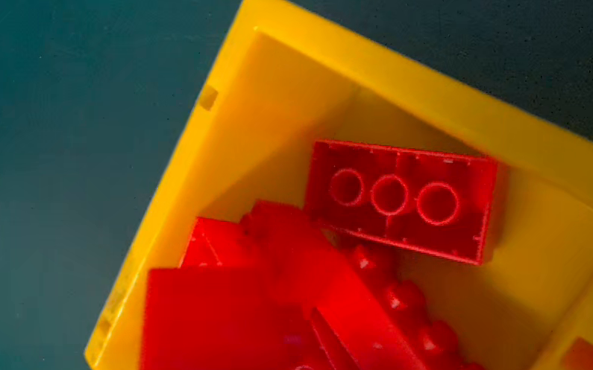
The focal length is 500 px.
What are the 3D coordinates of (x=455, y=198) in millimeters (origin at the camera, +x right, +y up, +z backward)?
(47, -4, -166)

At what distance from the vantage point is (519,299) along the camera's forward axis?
0.18 metres

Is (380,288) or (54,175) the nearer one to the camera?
(380,288)

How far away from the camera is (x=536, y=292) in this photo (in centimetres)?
18.1

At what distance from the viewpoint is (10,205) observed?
1.146 feet

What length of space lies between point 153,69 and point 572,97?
0.20m

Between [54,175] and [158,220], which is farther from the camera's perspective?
[54,175]

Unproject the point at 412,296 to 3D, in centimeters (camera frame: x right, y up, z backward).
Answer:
(3.6, -3.4, -17.2)

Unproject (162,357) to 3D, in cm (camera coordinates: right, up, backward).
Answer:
(-2.0, -2.4, -7.2)

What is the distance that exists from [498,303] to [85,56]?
0.27m

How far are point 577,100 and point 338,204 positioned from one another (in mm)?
81

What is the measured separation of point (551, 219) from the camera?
180 millimetres

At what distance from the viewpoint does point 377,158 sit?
7.08 inches

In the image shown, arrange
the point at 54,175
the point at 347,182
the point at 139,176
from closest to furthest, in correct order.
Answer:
the point at 347,182
the point at 139,176
the point at 54,175

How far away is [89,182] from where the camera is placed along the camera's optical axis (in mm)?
302

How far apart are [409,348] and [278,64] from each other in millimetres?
91

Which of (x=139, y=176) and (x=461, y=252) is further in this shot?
(x=139, y=176)

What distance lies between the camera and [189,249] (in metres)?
0.17

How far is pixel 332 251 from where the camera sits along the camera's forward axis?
17.9 cm

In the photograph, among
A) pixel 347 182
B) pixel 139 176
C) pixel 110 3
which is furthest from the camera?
pixel 110 3

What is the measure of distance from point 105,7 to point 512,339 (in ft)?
0.90

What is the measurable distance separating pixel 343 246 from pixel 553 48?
92mm

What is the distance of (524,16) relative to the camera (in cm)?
18.9
